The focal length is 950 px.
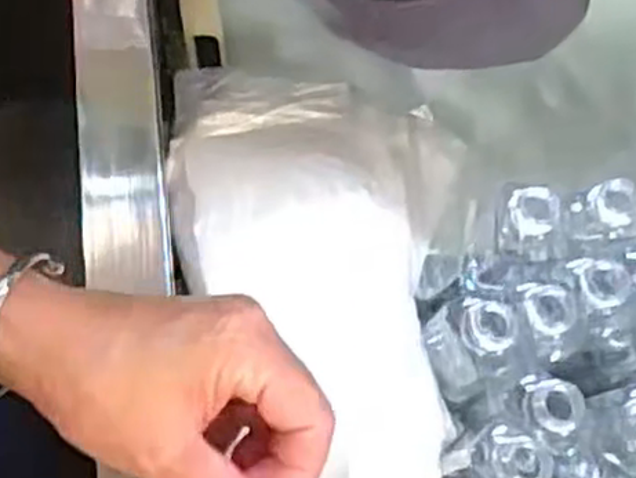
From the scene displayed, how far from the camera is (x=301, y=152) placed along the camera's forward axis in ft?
1.372

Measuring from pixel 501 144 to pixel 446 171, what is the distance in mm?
30

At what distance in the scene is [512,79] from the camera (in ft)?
1.585

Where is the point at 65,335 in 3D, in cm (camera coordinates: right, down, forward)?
(-8.3, 3.1, 30.4)

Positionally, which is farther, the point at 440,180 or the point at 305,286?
the point at 440,180

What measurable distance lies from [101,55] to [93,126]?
9.1cm

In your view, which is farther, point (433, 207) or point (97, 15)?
point (97, 15)

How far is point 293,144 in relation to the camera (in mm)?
421

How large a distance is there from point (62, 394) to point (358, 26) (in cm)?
25.2

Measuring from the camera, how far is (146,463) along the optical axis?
306 millimetres

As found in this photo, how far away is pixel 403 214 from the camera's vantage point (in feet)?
1.404

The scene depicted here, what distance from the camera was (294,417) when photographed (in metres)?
0.314

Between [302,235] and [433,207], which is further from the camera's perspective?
[433,207]

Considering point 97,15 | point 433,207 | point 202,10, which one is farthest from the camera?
point 97,15

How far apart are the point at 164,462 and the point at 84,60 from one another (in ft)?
2.063

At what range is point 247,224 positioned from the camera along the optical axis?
1.338ft

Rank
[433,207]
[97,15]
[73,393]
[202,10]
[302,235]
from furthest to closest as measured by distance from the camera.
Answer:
[97,15] → [202,10] → [433,207] → [302,235] → [73,393]

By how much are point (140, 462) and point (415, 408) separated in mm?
149

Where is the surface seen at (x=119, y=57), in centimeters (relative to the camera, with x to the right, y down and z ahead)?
(-18.4, -16.8, 86.1)

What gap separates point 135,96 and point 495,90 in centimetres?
49.7

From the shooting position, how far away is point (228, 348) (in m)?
0.305

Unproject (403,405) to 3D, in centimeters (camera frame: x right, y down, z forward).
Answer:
(3.6, 7.2, 41.7)

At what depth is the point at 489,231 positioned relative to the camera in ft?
1.416
